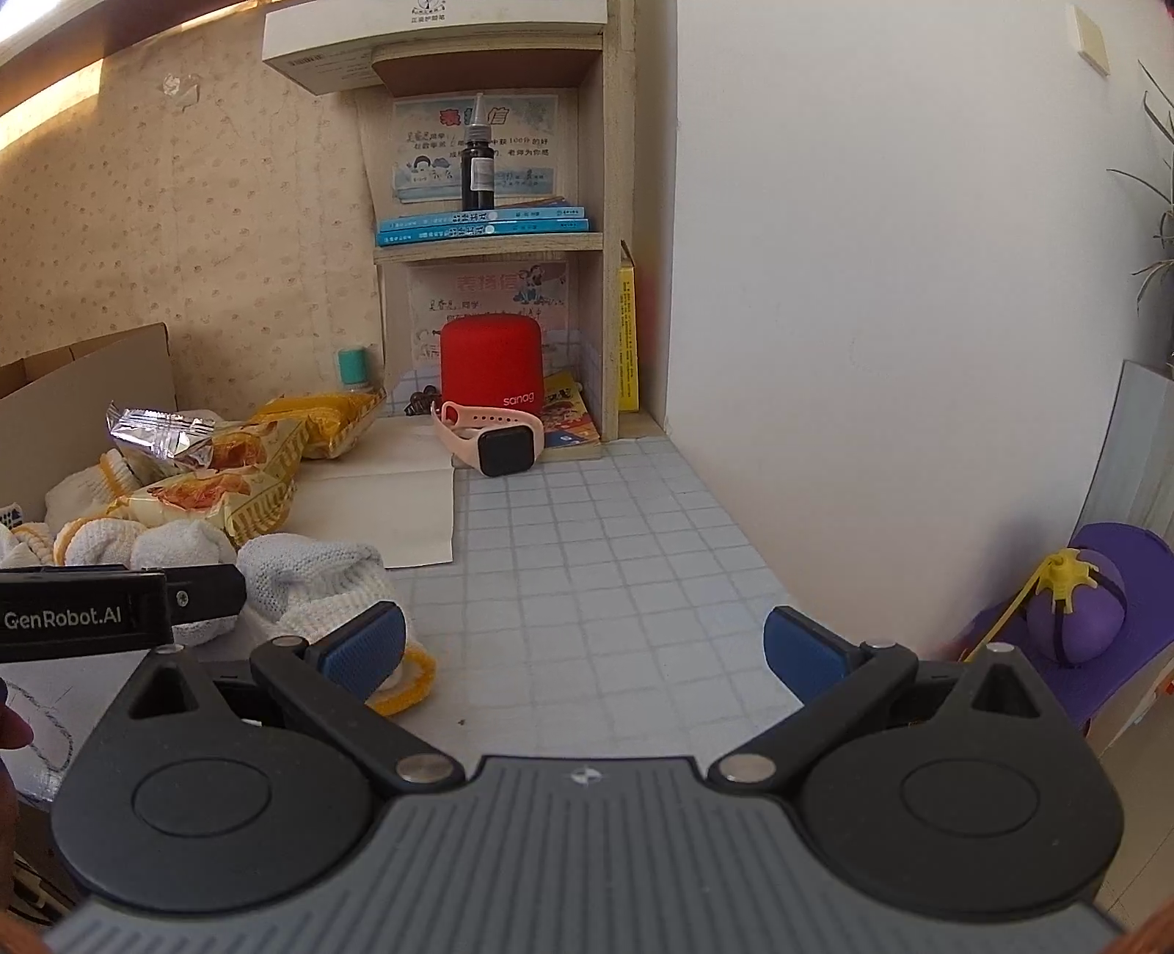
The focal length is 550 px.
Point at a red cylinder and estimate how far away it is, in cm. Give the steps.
Pixel: (491, 356)
Endpoints: (440, 363), (541, 363)
Size in pixels = 541 - 440 = 101 px
Actual size ~ 7.5 cm
Depth = focal length * actual size / size in pixels = 550 * 7.5 / 101 = 40.8 cm
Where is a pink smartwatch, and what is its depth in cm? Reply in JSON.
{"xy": [507, 442], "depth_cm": 35.1}
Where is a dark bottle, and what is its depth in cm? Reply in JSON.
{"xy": [475, 157], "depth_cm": 33.9}
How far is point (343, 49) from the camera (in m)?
0.255
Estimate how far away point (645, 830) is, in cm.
4.7
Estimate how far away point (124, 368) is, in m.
0.324
